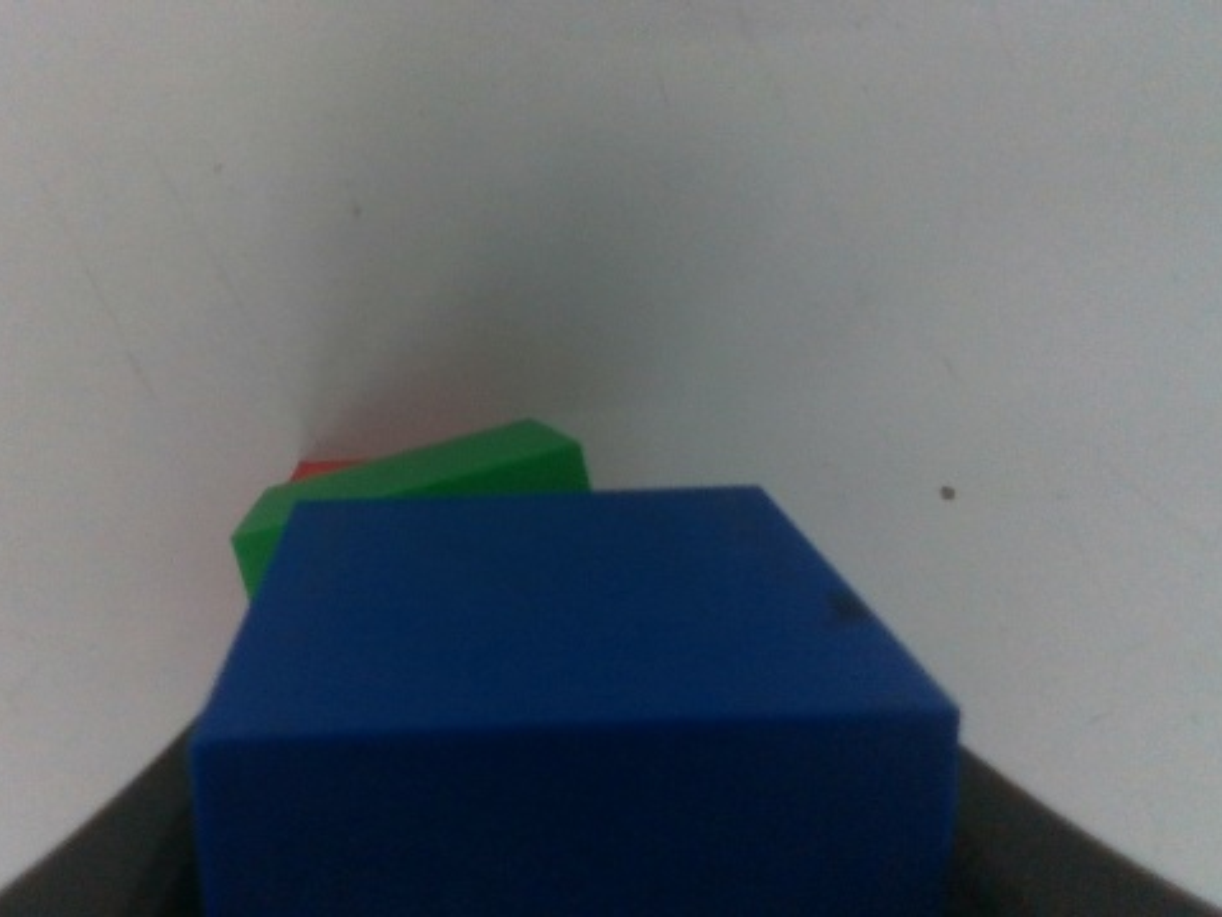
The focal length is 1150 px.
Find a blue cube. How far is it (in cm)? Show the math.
Position in the image: (571, 709)
Endpoints: (207, 706), (947, 700)
Size in pixels = √((947 − 207)² + (706 − 700)²) = 740 px
Actual size ≈ 6.1 cm
Depth = focal length × actual size / size in pixels = 1150 × 6.1 / 740 = 9.5 cm
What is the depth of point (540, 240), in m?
0.257
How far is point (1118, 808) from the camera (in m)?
0.288
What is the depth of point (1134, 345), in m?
0.276
